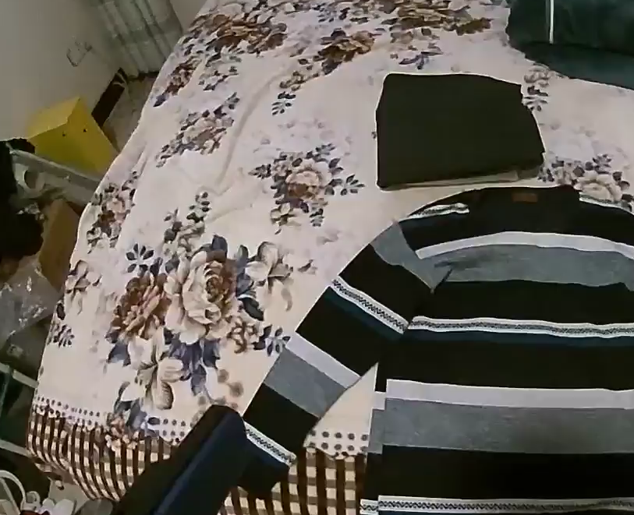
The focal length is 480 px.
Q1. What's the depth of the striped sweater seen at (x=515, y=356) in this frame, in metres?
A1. 0.661

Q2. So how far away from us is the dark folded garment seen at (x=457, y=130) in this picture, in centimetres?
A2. 81.6

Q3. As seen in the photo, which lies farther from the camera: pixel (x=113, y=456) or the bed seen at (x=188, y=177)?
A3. bed seen at (x=188, y=177)

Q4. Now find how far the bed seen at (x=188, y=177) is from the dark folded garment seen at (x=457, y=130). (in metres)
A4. 0.579

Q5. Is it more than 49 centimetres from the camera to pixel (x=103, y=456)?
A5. yes

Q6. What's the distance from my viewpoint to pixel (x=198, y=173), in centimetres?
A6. 102.8

